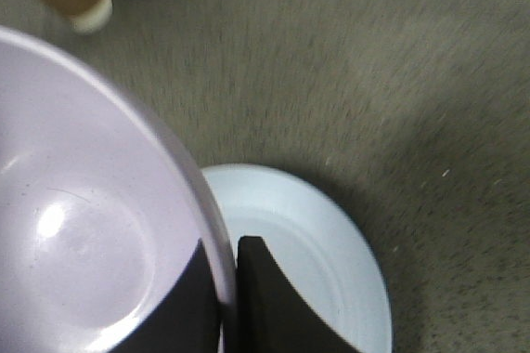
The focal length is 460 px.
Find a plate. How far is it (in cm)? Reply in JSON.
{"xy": [314, 241], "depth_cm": 32.4}
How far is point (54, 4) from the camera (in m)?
0.486
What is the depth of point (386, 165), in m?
0.342
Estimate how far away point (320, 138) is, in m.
0.366
